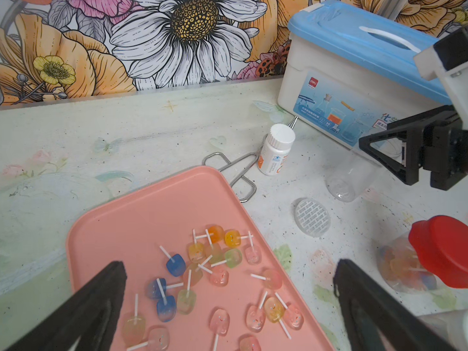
From the camera's view, which side of the gripper is the round foil seal on, left or right?
right

As the wrist camera sees it, which direction, right or left, brings the gripper toward contact with the round foil seal?
right

